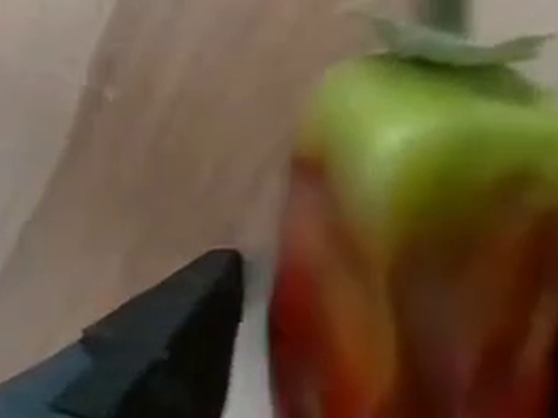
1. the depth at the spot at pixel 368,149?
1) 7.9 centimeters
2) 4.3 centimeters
1
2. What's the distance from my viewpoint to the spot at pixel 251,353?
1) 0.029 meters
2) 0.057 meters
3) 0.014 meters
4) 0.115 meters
4
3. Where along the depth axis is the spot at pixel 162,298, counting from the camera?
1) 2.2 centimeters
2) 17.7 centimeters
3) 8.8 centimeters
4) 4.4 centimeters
3
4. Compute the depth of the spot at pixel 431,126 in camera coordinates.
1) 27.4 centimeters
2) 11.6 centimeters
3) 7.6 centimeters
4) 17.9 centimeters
3
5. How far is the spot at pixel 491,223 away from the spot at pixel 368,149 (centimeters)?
1.7 centimeters.
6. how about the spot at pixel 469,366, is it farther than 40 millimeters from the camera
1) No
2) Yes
2
